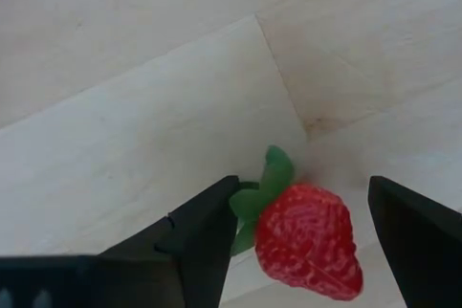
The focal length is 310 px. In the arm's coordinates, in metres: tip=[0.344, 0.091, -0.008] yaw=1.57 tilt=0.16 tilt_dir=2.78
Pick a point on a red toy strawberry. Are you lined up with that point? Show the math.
Red toy strawberry: pixel (308, 242)
Spot straight below the gripper: (305, 192)
Error right in the picture ≈ -0.003 m
Error up in the picture ≈ -0.006 m
Picture right, in the arm's axes = (cos(yaw), sin(yaw)) = (cos(1.57), sin(1.57)) = (0.001, 1.000)
Picture up, in the arm's axes = (-sin(yaw), cos(yaw)) = (-1.000, 0.001)
Move = error right × picture right + error up × picture up = -0.003 × (0.001, 1.000) + (-0.006) × (-1.000, 0.001) = (0.006, -0.003) m
New position = tip + move = (0.344, 0.091) + (0.006, -0.003) = (0.350, 0.088) m
Length of the move = √(0.006² + (-0.003)²) = 0.007 m
Lined up (within 0.02 m)? 0.007 < 0.02, so yes
